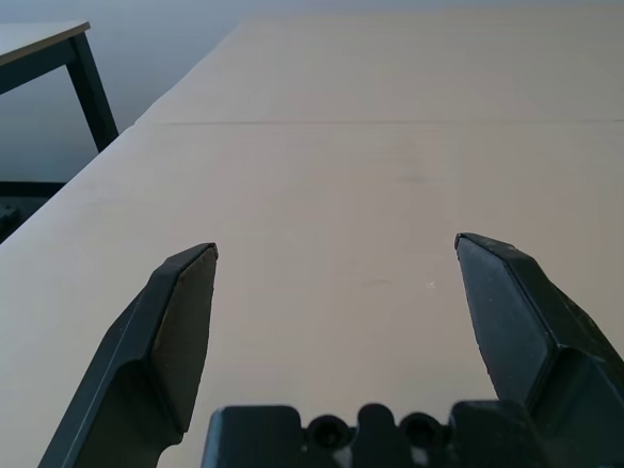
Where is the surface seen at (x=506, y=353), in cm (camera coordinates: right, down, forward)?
(4.2, 2.6, 9.1)

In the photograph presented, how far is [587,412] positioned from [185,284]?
8.4 centimetres

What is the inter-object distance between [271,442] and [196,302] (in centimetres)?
5.3

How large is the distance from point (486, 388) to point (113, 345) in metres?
0.14

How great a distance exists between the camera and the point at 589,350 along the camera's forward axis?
7.3cm

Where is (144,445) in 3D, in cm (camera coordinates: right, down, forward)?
(-3.3, 4.1, 8.1)

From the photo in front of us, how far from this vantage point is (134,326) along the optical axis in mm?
83

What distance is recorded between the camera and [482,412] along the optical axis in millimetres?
62

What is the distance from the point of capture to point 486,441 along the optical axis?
5.7 cm

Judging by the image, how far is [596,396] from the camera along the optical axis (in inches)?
2.77

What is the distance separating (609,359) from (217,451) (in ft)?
0.22

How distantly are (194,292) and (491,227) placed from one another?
0.20 meters

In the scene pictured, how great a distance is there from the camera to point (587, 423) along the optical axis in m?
0.07

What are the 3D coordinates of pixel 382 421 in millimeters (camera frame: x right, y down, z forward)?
(10, 28, 61)

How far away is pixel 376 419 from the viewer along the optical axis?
62mm

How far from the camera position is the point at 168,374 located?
0.272 ft

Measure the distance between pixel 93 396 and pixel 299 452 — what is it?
0.04 meters

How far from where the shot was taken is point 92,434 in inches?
2.54
